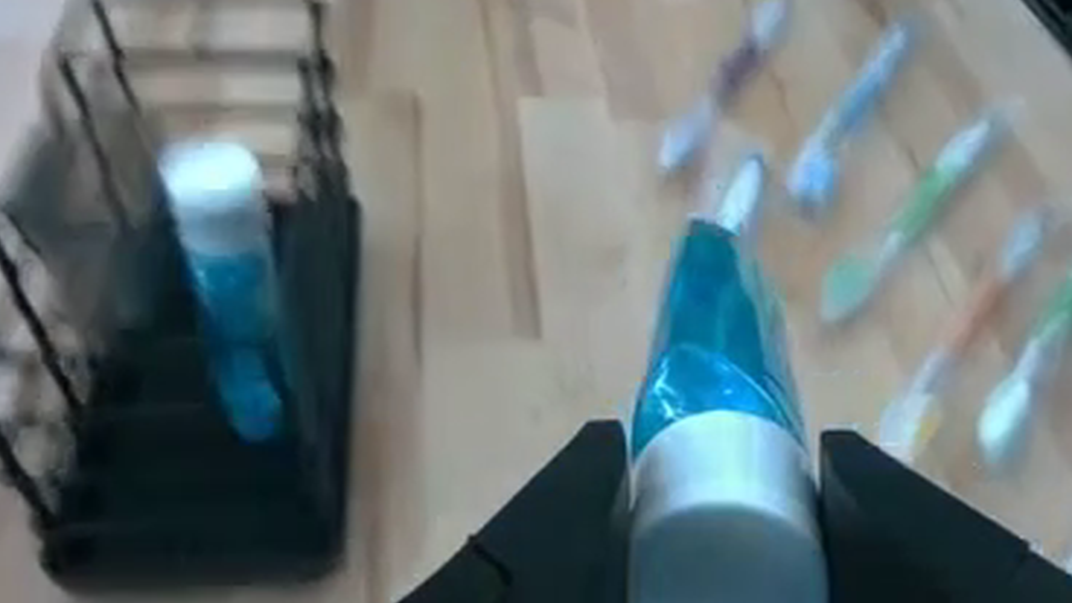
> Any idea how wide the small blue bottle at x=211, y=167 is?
2.0 centimeters.
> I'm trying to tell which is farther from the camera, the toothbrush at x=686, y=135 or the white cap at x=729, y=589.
The toothbrush.
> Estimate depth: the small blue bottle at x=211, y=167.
23.7 centimeters.
